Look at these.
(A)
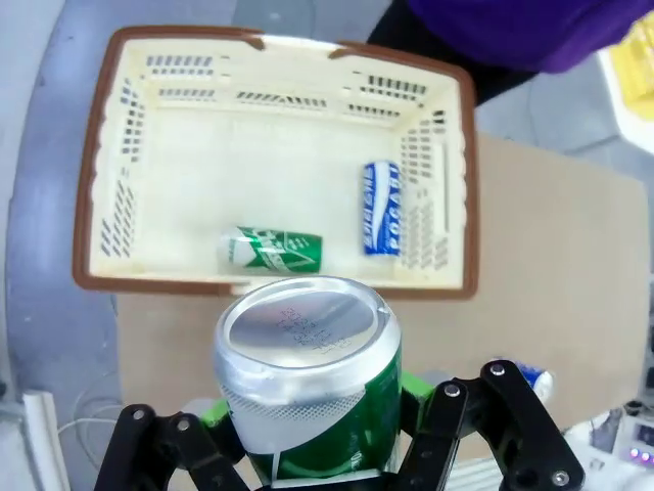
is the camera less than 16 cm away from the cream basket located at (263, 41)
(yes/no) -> no
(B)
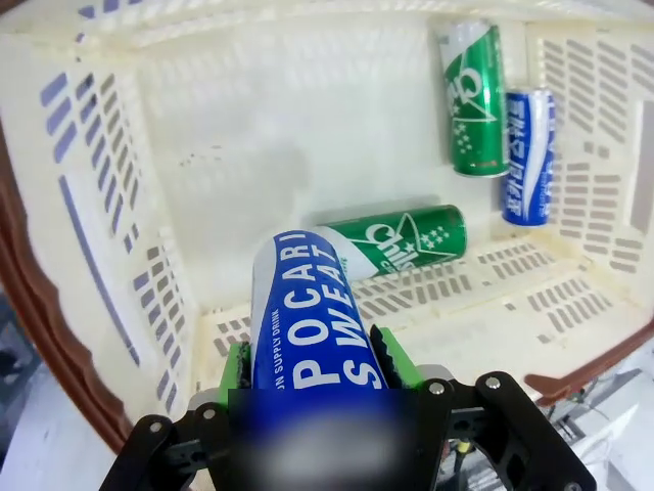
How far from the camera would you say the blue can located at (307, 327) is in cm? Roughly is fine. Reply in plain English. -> The z-distance from the camera to the blue can located at (307, 327) is 13 cm.
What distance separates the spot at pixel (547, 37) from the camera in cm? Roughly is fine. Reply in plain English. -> The camera is separated from the spot at pixel (547, 37) by 27 cm.
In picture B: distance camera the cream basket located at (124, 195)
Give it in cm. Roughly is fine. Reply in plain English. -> By my estimate, the cream basket located at (124, 195) is 19 cm from the camera.
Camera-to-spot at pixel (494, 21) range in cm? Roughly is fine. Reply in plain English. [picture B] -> Looking through the camera, the spot at pixel (494, 21) is about 28 cm away.
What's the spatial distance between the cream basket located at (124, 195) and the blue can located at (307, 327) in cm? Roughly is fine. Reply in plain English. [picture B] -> The cream basket located at (124, 195) and the blue can located at (307, 327) sit about 14 cm from each other.
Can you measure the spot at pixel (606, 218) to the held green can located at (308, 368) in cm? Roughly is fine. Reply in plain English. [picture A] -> The direct distance between the spot at pixel (606, 218) and the held green can located at (308, 368) works out to 89 cm.
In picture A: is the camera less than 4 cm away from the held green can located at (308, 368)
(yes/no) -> no
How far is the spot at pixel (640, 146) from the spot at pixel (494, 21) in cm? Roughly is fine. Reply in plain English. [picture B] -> The 3D distance between the spot at pixel (640, 146) and the spot at pixel (494, 21) comes to 17 cm.
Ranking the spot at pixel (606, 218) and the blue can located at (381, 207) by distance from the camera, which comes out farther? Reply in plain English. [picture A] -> Between the spot at pixel (606, 218) and the blue can located at (381, 207), the object deeper in the scene is the spot at pixel (606, 218).
